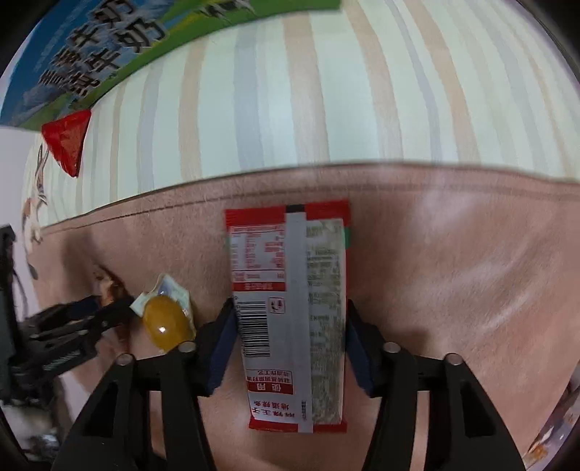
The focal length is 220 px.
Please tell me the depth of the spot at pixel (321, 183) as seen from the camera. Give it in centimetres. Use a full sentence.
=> The spot at pixel (321, 183) lies at roughly 9.7 cm from the camera.
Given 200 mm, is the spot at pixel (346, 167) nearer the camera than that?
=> yes
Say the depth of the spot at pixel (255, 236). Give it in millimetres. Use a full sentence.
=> The spot at pixel (255, 236) lies at roughly 99 mm from the camera.
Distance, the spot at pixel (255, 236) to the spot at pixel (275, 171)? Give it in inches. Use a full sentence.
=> The actual distance between the spot at pixel (255, 236) and the spot at pixel (275, 171) is close to 1.2 in.
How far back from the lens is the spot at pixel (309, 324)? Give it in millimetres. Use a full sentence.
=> The spot at pixel (309, 324) is at a depth of 98 mm.
